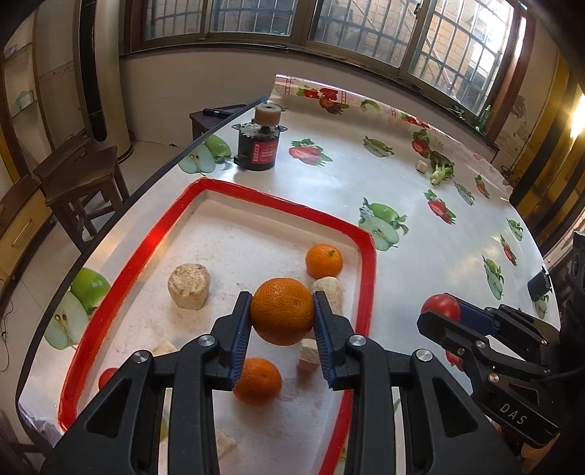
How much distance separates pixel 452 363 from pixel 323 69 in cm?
134.9

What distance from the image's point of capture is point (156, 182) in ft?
0.760

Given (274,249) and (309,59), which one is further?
(309,59)

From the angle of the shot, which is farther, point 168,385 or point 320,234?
point 320,234

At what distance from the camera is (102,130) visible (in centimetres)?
113.1

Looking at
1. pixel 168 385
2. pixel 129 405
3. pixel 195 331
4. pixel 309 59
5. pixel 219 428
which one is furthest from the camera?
pixel 309 59

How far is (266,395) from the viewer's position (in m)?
0.123

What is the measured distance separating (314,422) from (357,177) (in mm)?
341

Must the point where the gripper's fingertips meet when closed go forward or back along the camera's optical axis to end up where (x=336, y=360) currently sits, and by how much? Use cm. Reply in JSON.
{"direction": "back", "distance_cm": 5.9}

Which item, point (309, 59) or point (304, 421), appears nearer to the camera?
point (304, 421)

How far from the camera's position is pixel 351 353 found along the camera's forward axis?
74mm

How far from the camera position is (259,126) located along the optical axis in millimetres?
292

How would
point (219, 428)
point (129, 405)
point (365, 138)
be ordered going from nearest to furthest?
point (129, 405) < point (219, 428) < point (365, 138)

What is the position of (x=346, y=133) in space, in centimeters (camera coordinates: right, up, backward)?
(14.8, 24.2, -45.7)

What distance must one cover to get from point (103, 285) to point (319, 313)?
0.194m

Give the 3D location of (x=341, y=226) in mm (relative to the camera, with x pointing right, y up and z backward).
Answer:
(65, 14, -235)

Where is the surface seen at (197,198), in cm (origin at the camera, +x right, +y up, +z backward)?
(-9.6, 4.8, -24.4)

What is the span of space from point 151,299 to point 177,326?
37 mm

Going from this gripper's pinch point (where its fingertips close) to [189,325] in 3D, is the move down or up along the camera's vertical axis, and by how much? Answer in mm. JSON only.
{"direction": "down", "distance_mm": 37}

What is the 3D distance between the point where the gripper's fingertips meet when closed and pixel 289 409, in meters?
0.098

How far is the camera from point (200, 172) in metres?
0.278

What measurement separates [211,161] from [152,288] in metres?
0.195

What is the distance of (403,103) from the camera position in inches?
37.90

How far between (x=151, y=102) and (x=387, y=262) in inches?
75.95

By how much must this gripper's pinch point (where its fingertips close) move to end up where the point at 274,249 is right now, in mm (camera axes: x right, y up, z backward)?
(-7, 25, -99)

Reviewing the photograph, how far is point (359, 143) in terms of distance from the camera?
43.7cm

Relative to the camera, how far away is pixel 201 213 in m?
0.244
